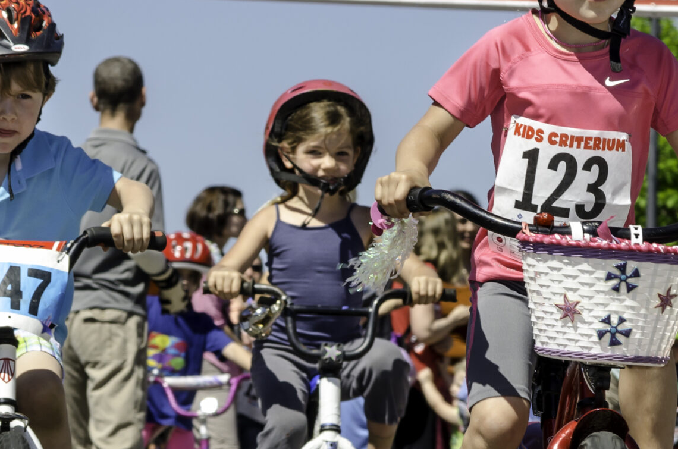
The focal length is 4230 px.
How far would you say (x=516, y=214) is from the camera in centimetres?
973

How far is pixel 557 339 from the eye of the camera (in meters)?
8.59

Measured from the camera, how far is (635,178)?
9957mm

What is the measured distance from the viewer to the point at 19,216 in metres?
12.1

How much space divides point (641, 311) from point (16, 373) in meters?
3.12

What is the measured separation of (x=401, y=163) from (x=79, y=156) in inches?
108

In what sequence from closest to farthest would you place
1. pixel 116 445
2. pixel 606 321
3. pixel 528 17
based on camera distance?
pixel 606 321
pixel 528 17
pixel 116 445

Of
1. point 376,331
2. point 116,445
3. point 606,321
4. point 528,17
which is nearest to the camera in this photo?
point 606,321

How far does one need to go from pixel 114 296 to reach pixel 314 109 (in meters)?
5.75

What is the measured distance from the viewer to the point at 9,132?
11850mm

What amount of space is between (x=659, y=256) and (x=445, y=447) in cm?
1621

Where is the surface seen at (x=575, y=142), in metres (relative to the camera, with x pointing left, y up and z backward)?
(-0.55, 0.19, -9.80)

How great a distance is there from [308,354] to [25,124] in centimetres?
341

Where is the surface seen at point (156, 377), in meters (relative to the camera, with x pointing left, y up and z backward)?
(1.06, -0.89, -24.59)

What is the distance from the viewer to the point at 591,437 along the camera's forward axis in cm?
869

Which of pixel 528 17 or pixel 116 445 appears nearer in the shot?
pixel 528 17

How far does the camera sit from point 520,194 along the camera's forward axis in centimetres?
979

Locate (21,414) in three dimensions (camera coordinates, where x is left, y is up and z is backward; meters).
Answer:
(0.83, -0.50, -11.09)

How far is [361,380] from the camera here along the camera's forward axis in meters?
15.5

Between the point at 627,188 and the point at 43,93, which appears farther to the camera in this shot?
the point at 43,93

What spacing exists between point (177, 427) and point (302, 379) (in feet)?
34.3

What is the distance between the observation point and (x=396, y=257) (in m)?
9.57

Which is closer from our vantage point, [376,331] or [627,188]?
[627,188]
